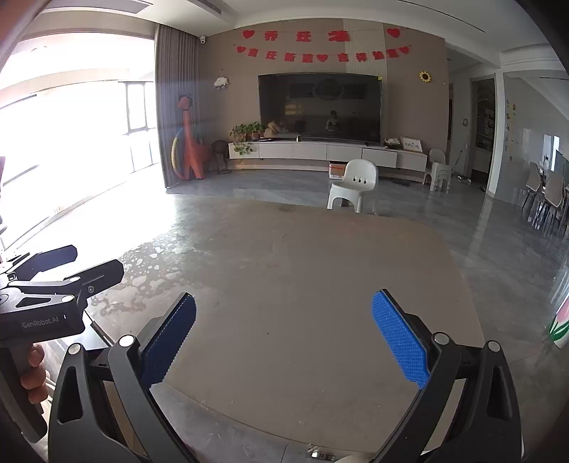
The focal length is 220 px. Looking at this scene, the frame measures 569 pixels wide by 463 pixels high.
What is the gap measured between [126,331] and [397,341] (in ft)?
1.415

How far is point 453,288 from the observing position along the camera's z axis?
380mm

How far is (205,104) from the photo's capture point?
2760mm

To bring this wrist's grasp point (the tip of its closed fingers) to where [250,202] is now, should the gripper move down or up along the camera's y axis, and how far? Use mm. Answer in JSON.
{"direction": "up", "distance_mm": 158}

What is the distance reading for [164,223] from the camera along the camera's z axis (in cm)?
69.8

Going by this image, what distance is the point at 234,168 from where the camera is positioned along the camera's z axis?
310.8 centimetres

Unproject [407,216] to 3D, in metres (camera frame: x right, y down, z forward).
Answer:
(1.058, -0.152, 1.658)

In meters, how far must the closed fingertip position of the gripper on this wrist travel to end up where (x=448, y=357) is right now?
0.097

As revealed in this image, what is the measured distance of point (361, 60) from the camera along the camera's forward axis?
2.039 meters

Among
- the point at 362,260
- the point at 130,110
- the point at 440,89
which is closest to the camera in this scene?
the point at 362,260

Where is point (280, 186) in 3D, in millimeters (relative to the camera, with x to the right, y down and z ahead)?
(-42, -539, 2403)

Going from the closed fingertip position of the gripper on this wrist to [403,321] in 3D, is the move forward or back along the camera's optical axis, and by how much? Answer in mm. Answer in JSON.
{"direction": "back", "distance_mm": 51}

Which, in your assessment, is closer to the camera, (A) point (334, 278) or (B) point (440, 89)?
(A) point (334, 278)

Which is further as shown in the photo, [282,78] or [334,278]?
[282,78]

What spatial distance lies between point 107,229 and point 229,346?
0.761 metres

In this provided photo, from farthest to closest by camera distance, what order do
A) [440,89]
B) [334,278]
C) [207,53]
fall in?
[207,53], [440,89], [334,278]

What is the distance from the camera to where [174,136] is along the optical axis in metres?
2.433

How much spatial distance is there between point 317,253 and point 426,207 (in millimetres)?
1883

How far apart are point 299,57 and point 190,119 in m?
1.703

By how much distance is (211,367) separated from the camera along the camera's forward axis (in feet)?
0.883

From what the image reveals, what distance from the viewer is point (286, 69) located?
7.639 feet

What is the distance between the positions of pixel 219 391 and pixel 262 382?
63 mm

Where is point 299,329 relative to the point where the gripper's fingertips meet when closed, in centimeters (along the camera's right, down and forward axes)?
(2.4, 11.9, 20.7)

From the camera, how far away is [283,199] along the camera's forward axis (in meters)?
2.050

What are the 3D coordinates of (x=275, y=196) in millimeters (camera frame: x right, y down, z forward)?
(-86, -378, 2137)

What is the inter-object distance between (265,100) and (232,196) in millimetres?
1469

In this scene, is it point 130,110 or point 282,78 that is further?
point 130,110
